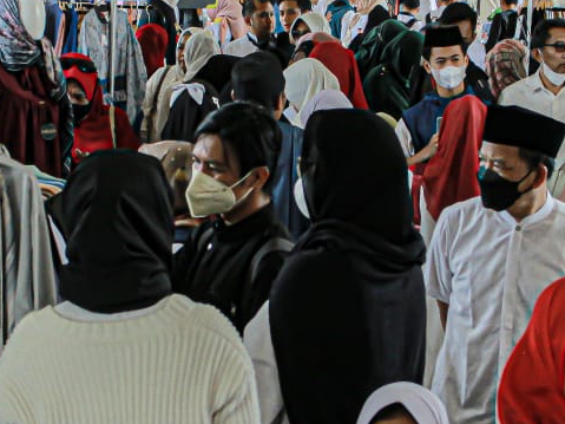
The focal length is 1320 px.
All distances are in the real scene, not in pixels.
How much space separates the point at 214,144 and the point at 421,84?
401 cm

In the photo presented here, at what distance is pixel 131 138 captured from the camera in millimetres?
6590

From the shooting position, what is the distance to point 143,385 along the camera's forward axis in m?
2.32

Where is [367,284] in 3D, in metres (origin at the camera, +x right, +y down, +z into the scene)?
(0.18, 0.15, 2.83)

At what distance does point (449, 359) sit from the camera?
3455 millimetres

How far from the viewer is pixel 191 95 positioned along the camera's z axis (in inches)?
218

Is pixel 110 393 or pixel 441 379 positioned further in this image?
pixel 441 379

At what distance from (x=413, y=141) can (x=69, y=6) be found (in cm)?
420

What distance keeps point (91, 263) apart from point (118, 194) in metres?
0.13

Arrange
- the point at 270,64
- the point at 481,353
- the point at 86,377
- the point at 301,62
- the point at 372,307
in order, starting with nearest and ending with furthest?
the point at 86,377 < the point at 372,307 < the point at 481,353 < the point at 270,64 < the point at 301,62

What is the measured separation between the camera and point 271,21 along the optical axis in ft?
27.4

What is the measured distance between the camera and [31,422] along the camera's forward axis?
2323mm

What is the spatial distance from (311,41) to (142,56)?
4.02 feet

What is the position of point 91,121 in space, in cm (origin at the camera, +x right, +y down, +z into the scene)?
(-92, -44, 635)

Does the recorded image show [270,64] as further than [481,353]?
Yes

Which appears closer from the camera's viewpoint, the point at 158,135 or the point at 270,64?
the point at 270,64

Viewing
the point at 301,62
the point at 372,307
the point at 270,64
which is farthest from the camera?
the point at 301,62

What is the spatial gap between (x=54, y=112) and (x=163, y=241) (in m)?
3.72

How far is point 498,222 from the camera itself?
3447 millimetres

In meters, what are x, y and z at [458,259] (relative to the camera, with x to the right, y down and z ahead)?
(0.46, 0.12, 3.52)

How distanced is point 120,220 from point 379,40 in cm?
506

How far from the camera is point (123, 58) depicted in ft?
25.0

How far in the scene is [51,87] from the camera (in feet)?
19.8
